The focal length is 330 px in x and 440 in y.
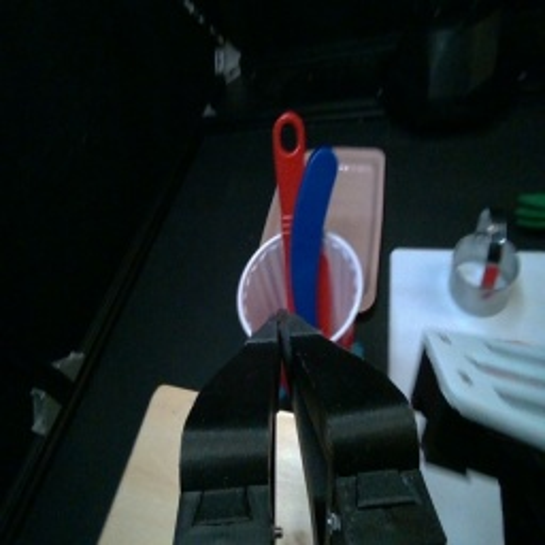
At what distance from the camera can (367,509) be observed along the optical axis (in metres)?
0.067

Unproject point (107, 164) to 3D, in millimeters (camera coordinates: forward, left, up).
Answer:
(460, 233, 116)

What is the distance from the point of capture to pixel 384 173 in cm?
46.2

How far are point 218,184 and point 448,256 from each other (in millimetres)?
357

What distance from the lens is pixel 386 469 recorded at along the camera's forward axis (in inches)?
2.81

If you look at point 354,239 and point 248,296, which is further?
point 354,239

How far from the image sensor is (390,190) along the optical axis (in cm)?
45.2

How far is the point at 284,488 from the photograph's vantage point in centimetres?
19.2

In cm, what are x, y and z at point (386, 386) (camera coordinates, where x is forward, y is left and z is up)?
(8.1, -2.7, -2.0)

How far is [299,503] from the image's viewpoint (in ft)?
0.613

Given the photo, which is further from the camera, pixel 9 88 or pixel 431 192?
pixel 431 192

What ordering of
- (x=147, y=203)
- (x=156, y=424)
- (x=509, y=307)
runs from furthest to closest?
1. (x=147, y=203)
2. (x=509, y=307)
3. (x=156, y=424)

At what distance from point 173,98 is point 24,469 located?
18.24 inches

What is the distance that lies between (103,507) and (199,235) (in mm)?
287

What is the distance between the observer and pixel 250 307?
278 millimetres

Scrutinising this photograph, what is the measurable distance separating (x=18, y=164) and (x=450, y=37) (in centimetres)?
57.7

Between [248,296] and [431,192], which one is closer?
[248,296]

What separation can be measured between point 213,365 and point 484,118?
45.0 cm

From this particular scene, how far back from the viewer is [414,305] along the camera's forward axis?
1.166ft

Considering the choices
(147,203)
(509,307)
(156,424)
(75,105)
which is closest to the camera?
(156,424)

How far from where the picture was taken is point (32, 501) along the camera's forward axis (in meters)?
0.351

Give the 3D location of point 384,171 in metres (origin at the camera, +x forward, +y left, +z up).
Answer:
(0.463, -0.152, 0.110)

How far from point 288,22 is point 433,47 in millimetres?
303
